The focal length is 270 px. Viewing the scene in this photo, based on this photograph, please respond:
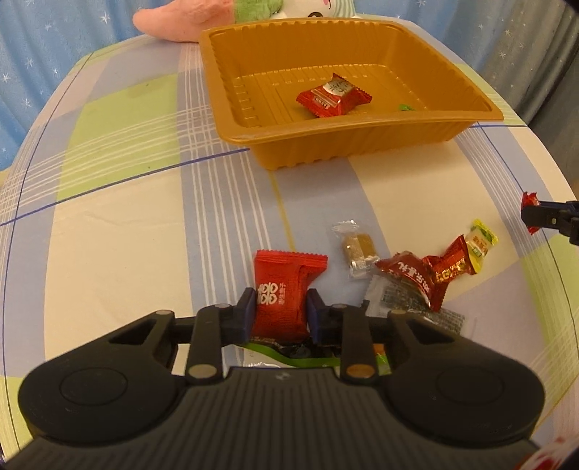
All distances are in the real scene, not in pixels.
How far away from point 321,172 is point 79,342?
247mm

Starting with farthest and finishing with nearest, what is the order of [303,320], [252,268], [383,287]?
[252,268] → [383,287] → [303,320]

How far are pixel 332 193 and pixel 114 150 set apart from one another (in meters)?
0.226

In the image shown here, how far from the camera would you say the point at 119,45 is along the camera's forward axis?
385 mm

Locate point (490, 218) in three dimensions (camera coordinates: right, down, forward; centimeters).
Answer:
(20.7, -1.1, 21.0)

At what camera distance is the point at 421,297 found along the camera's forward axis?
0.515ft

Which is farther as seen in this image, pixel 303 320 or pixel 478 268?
pixel 478 268

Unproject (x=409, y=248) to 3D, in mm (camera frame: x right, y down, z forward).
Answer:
(99, 14, 196)

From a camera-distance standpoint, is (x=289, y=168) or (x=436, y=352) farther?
(x=289, y=168)

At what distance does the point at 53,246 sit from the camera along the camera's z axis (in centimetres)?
18.7

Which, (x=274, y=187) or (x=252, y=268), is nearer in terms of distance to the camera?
(x=252, y=268)

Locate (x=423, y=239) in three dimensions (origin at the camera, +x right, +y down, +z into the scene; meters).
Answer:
(0.114, 0.008, 0.199)

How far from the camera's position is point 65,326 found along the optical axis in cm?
15.6

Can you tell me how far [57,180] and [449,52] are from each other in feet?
2.262

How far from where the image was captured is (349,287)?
0.181 metres

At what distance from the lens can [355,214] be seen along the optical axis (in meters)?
0.208

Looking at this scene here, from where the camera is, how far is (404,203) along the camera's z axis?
214mm

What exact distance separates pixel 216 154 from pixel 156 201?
68 mm

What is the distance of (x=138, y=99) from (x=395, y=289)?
1.138ft

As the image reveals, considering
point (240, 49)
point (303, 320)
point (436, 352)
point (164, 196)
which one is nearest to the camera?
point (436, 352)

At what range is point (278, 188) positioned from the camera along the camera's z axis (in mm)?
218

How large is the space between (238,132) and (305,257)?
8.4 cm

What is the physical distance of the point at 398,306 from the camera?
155 millimetres
